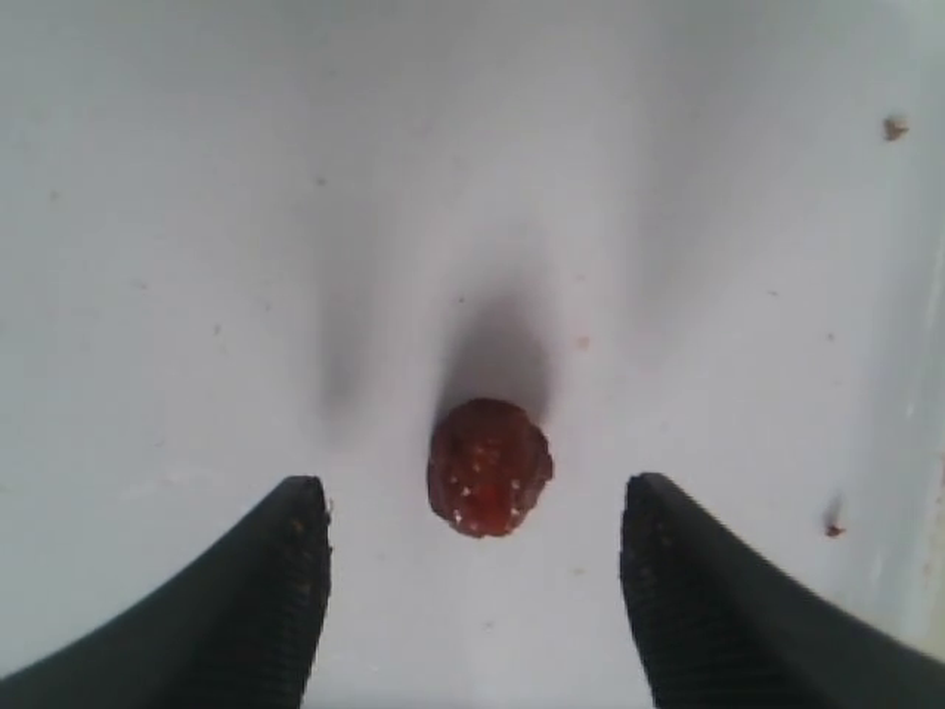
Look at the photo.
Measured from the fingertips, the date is 1 centimetre away.
